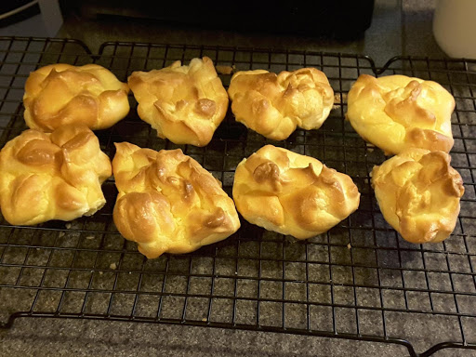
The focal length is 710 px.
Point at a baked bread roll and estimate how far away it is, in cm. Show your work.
Pixel: (169, 202)
Opposite edges: (112, 168), (229, 235)
Apparent size = sqrt((229 - 112)^2 + (235 - 168)^2) = 135 px
Actual size: about 8.5 cm
Depth = focal length * actual size / apparent size = 710 * 8.5 / 135 = 44.7 cm
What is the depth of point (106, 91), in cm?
50.8
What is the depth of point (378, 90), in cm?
50.1
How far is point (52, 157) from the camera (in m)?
0.466
